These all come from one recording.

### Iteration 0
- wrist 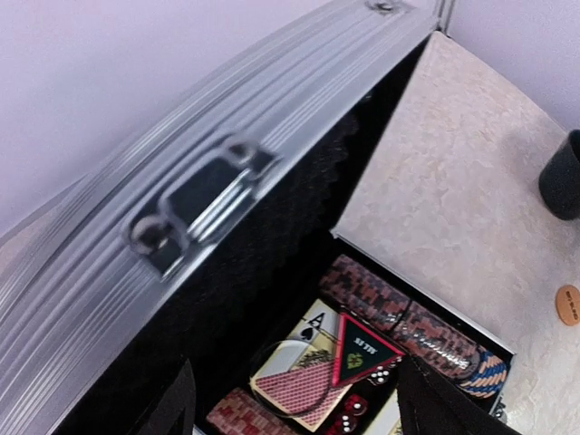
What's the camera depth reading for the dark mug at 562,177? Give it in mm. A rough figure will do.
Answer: 279

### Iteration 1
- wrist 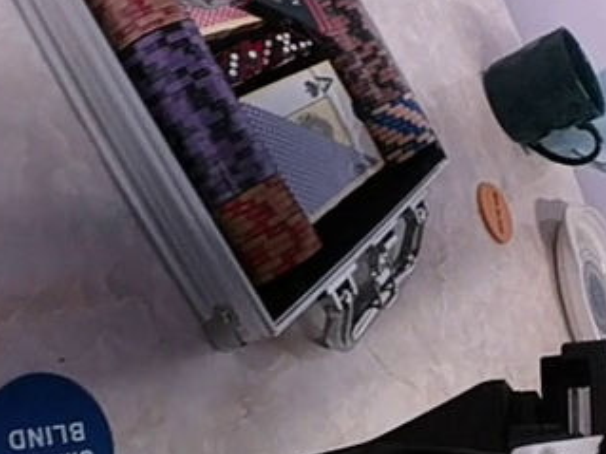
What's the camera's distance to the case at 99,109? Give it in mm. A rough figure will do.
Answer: 242
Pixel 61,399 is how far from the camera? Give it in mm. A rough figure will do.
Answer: 204
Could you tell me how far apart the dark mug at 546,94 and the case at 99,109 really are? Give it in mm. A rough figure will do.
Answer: 424
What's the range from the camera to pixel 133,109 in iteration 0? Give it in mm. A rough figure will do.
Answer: 354
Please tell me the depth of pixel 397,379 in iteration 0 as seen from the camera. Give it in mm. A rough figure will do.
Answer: 225
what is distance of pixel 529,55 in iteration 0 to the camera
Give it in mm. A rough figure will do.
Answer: 428
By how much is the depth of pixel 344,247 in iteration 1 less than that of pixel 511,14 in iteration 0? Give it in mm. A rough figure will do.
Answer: 116
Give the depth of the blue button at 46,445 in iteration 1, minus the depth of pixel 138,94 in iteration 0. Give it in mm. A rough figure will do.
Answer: -148
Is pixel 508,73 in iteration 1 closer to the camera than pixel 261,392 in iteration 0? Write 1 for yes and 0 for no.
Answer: 0
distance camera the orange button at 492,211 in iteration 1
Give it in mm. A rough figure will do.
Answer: 502
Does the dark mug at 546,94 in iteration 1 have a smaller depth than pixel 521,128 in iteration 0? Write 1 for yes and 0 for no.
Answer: 0
